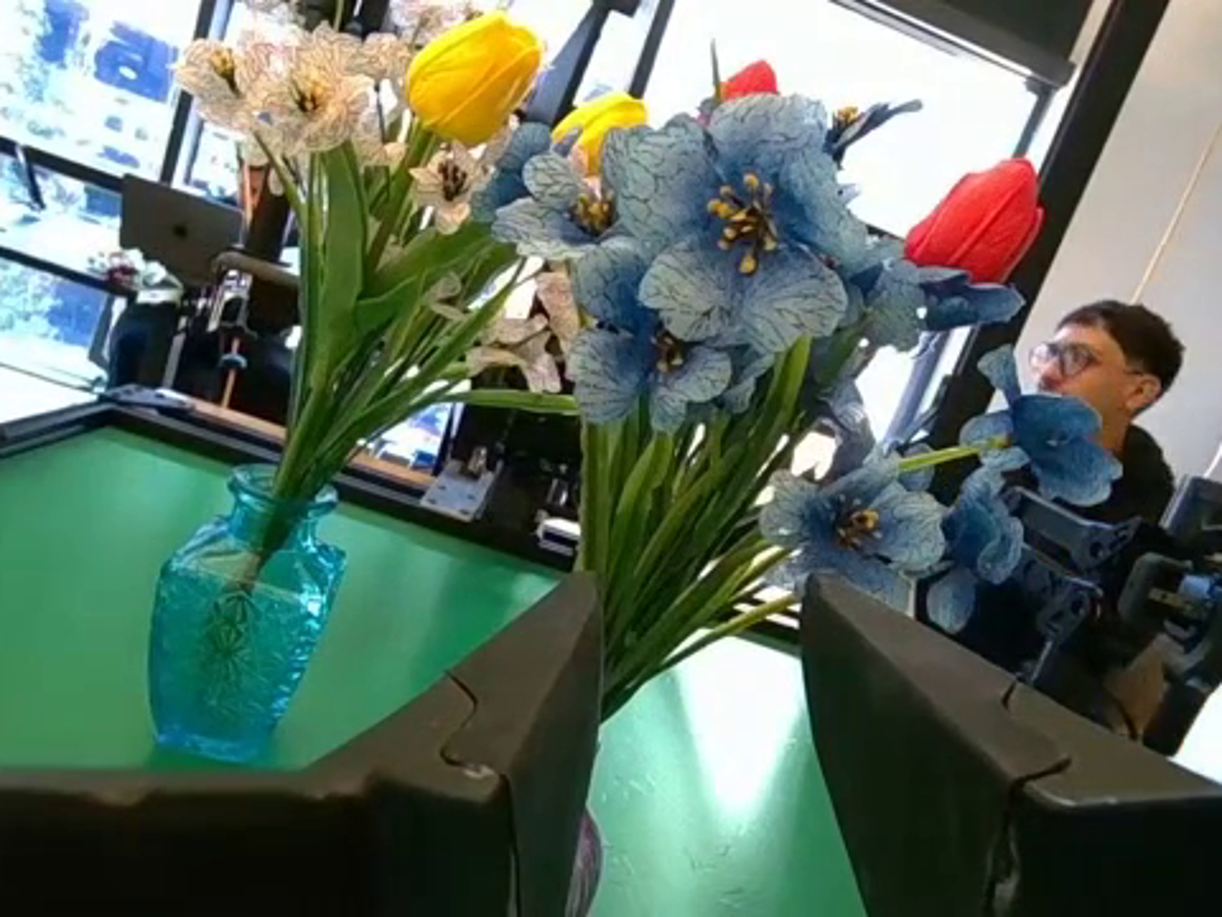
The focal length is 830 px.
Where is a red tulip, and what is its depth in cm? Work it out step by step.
Location: (973, 238)
Endpoints: (951, 193), (1019, 258)
Span in the image = √((1019 − 951)² + (258 − 193)²) = 94 px
Real span ≈ 2.6 cm
Depth = focal length × real span ÷ span in the image = 830 × 2.6 ÷ 94 = 23.0 cm
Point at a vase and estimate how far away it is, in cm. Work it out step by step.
Location: (248, 584)
Endpoints: (159, 586), (317, 643)
Span in the image = √((317 − 159)² + (643 − 586)²) = 168 px
Real span ≈ 6.7 cm
Depth = focal length × real span ÷ span in the image = 830 × 6.7 ÷ 168 = 33.1 cm
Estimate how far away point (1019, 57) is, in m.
2.569
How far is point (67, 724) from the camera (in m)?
0.359
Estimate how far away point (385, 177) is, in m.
0.276
